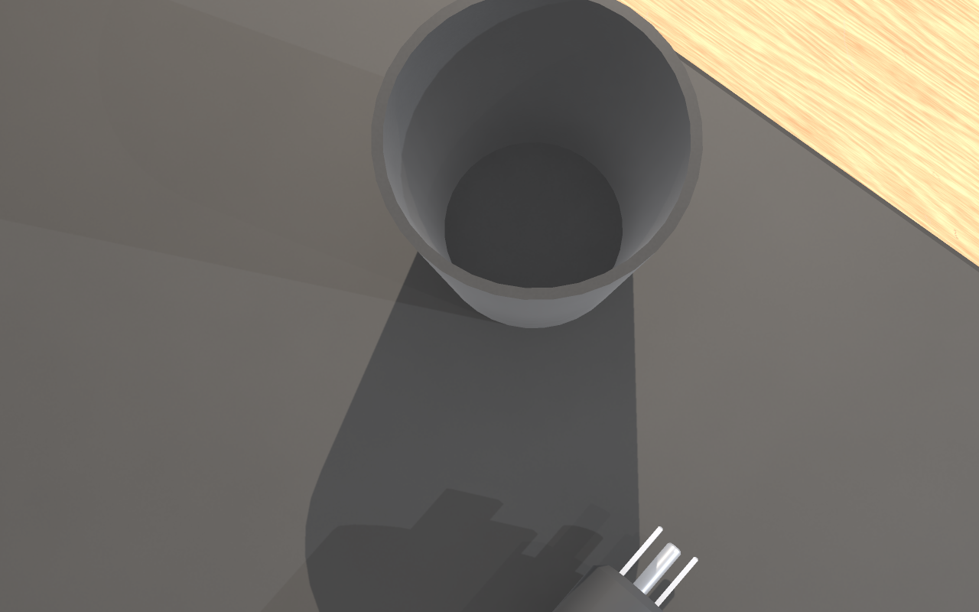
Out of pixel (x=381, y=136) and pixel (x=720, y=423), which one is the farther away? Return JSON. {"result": "pixel (x=720, y=423)"}
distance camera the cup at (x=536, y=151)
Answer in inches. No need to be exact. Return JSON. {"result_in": 26}
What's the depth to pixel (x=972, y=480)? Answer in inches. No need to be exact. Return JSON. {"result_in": 25}
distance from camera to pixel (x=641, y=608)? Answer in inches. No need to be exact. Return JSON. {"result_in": 23}
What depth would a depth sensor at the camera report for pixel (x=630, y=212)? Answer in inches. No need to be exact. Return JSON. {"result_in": 25}
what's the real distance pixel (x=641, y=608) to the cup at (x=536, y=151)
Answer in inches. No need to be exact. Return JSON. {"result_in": 6}
